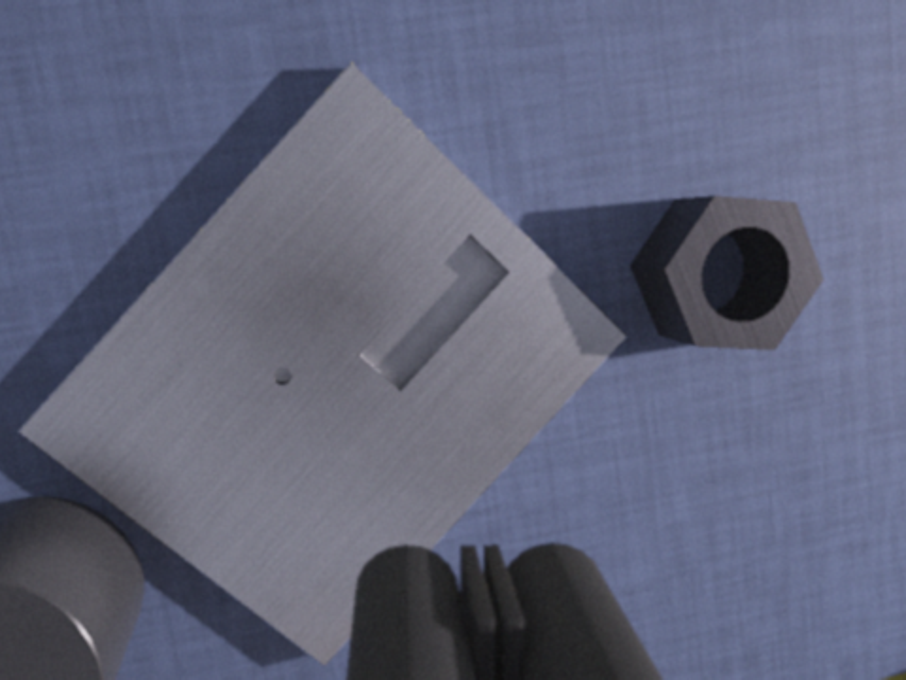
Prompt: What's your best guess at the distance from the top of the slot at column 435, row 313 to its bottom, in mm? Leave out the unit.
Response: 6

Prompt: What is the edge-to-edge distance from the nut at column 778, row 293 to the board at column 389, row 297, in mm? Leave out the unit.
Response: 11

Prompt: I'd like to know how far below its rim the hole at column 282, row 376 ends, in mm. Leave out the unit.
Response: 5

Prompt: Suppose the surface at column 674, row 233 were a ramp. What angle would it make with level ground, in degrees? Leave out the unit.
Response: 90

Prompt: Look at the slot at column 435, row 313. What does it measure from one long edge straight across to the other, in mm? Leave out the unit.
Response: 15

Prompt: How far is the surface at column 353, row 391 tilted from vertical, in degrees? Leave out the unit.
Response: 90

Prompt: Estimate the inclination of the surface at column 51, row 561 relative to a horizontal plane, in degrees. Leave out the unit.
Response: 90

